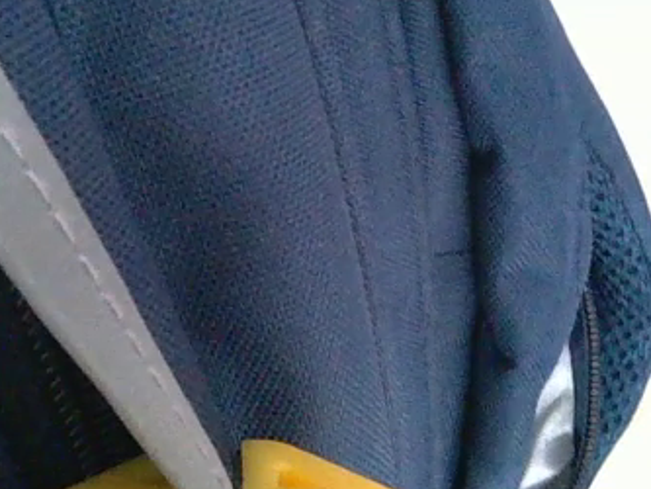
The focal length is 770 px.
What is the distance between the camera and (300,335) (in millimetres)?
100

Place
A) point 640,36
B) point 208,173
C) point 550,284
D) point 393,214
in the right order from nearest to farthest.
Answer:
point 208,173 → point 393,214 → point 550,284 → point 640,36

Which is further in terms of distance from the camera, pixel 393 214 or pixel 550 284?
pixel 550 284

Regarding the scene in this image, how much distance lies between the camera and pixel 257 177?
95mm

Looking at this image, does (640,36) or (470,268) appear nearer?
(470,268)

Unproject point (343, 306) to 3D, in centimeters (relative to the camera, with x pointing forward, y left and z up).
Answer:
(10.4, -0.2, -0.8)

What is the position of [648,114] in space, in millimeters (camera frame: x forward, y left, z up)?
(254, -101, 41)

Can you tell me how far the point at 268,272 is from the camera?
0.097m

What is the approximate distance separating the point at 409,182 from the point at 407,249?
1.0 cm

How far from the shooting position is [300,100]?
10.0 cm

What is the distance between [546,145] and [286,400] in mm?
69

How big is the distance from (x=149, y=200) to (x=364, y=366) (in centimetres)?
3.9

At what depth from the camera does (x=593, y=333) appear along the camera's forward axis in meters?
0.161

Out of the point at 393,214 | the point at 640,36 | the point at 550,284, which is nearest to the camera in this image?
the point at 393,214

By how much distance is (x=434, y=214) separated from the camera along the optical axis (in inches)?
4.98

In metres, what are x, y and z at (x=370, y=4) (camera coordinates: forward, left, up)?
(0.114, -0.007, 0.036)

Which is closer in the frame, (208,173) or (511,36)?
(208,173)

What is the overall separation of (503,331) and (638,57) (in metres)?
0.148

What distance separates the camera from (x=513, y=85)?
0.134 meters

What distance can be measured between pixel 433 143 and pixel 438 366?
36mm

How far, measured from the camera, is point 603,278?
0.520 feet

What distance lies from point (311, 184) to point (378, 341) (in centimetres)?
2.4

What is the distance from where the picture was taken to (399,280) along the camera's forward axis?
0.115 metres
